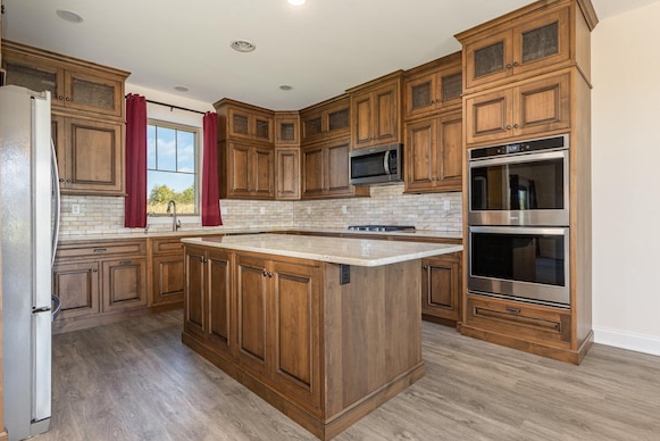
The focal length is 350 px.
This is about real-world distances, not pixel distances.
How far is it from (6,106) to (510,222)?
3363 millimetres

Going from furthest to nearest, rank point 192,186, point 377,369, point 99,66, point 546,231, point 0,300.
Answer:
point 192,186 > point 99,66 > point 546,231 > point 377,369 > point 0,300

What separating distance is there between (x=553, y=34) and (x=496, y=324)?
2.36m

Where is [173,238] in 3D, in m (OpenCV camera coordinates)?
(-1.88, 0.21, 4.22)

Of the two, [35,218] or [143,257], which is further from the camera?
[143,257]

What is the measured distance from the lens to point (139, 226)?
14.0 ft

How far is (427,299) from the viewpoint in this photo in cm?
370

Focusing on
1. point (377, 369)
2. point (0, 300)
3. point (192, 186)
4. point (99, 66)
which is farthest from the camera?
point (192, 186)

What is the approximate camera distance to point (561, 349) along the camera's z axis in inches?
105

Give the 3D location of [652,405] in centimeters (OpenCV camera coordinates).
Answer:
(188, 108, 203)

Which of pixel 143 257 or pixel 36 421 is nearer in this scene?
pixel 36 421

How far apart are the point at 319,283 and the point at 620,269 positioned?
9.09ft

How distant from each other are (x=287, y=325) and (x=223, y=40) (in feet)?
9.07

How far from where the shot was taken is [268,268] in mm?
2115

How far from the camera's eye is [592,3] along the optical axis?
2.78 metres

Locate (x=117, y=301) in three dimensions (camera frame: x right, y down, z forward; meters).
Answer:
(-2.31, 0.88, 3.83)

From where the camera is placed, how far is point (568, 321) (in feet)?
8.66

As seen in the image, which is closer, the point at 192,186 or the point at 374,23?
the point at 374,23

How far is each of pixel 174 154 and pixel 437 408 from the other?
453 centimetres

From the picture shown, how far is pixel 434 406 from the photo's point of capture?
6.72 feet

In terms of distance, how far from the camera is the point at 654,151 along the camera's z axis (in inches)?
110

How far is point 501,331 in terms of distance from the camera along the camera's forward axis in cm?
301

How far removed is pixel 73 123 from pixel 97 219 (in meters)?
1.11
